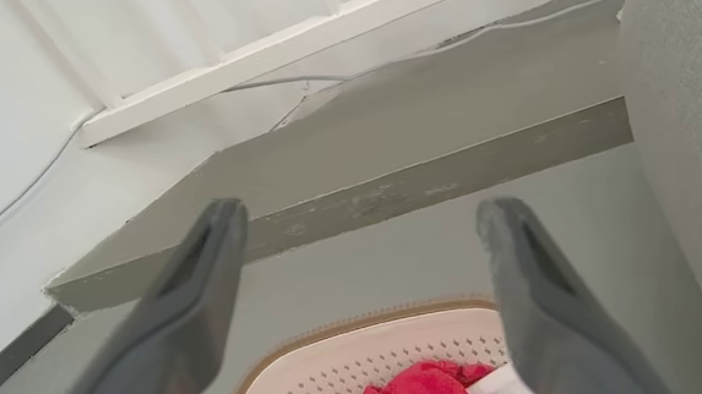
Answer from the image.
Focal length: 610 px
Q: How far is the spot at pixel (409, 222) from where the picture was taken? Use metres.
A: about 0.828 m
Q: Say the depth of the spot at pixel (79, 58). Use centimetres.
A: about 88.4 cm
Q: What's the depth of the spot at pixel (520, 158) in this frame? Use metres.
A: about 0.779 m
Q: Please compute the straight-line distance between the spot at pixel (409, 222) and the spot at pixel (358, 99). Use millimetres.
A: about 284 mm
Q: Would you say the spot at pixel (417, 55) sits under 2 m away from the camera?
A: yep
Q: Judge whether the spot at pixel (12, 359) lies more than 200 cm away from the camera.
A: nope
